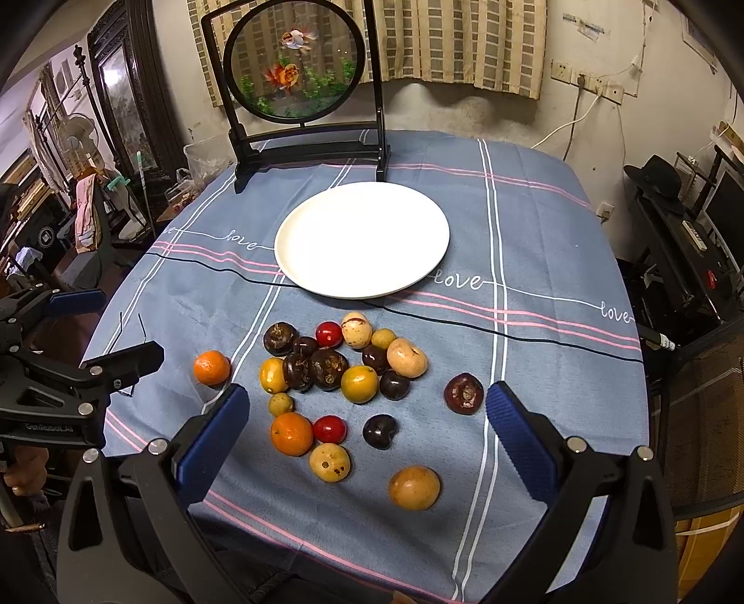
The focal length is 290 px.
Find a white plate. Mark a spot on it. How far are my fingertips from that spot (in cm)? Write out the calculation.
Where the fingertips would meet: at (371, 381), depth: about 12.9 cm
White plate: at (357, 239), depth: about 43.4 cm
Ahead = object depth - fingertip depth = 43.4 - 12.9 = 30.5 cm
Right of the fingertips: about -1.8 cm
Down from the fingertips: about -13.5 cm
Total distance = sqrt(ahead^2 + right^2 + down^2) = sqrt(30.5^2 + (-1.8)^2 + (-13.5)^2) = 33.4 cm
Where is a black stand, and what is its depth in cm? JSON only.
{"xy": [251, 160], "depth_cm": 60.0}
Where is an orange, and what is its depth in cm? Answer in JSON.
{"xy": [290, 430], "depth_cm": 24.5}
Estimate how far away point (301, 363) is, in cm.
29.0
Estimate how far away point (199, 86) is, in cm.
98.3
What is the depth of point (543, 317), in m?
0.312
